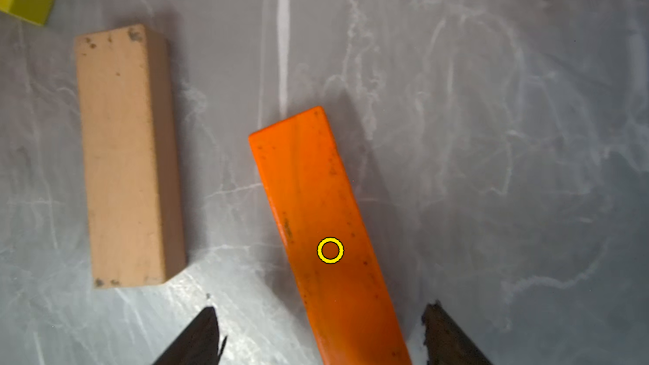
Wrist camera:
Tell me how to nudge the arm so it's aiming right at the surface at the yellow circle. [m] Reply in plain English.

I'd say 0.002 meters right and 0.014 meters up.

